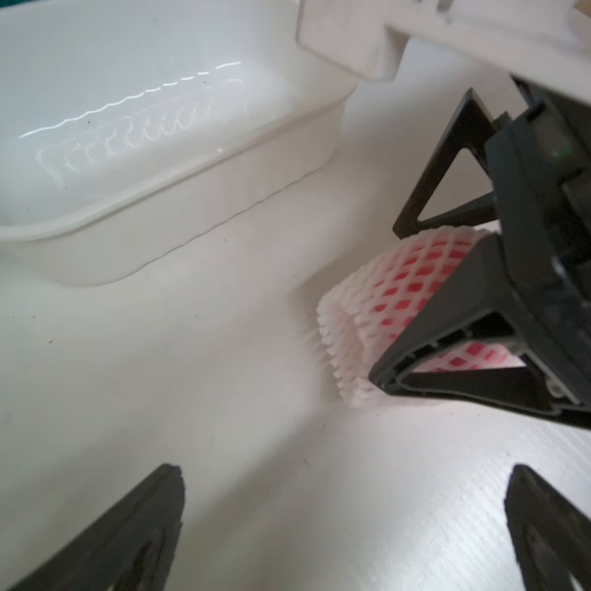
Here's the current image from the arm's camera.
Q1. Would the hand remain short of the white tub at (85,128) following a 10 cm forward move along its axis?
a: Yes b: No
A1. a

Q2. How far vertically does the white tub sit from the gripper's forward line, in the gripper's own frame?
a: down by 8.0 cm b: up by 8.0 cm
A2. b

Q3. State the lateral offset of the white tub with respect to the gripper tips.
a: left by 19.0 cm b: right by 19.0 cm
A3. a

